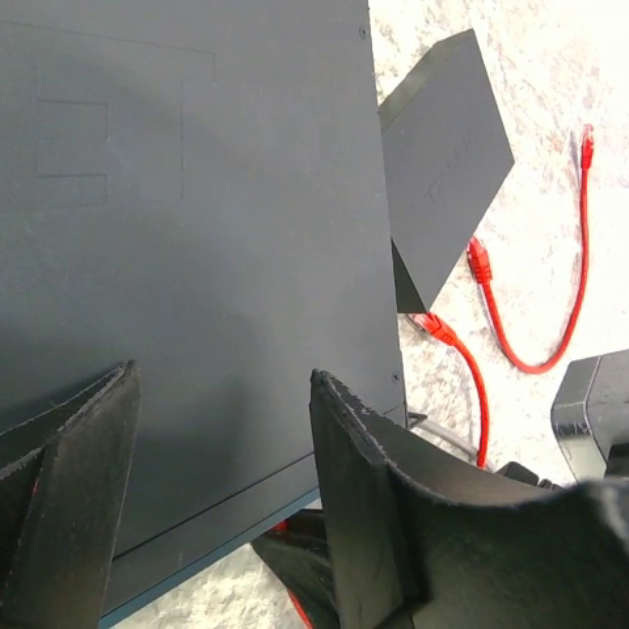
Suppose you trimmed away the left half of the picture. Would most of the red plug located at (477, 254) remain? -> Yes
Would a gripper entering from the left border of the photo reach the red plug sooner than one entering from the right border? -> No
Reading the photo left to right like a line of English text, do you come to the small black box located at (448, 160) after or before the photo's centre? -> After
